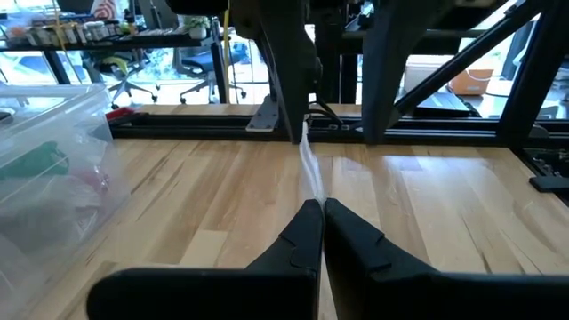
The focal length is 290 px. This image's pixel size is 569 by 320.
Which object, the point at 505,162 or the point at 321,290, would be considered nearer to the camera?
the point at 321,290

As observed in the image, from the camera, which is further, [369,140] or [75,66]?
[75,66]

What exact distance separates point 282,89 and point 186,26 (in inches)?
72.62

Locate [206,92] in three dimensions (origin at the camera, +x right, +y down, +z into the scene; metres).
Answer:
(-0.856, -0.745, 3.057)

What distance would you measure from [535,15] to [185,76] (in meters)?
3.133

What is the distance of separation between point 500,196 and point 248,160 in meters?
0.361

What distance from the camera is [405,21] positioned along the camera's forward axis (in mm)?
133

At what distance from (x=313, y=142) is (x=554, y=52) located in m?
0.354

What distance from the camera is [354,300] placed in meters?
0.065

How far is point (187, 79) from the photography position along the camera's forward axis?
3.121 m

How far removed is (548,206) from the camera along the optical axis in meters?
0.348

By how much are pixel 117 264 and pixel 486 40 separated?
1.792ft

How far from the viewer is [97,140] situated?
1.127 ft

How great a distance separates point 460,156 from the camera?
44.6 centimetres

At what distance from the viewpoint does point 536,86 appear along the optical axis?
0.404 metres

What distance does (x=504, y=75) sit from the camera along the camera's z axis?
2.524 metres

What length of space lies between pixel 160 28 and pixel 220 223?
1.921m

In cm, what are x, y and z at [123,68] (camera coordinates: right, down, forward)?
(-170.3, -98.6, 296.1)

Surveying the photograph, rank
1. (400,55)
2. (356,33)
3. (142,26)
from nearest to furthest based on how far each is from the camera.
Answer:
(400,55) < (356,33) < (142,26)

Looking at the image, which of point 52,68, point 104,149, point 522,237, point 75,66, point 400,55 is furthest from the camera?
point 75,66

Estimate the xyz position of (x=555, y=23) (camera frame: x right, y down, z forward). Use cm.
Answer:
(34.0, -17.7, 36.2)

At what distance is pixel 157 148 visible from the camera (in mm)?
531
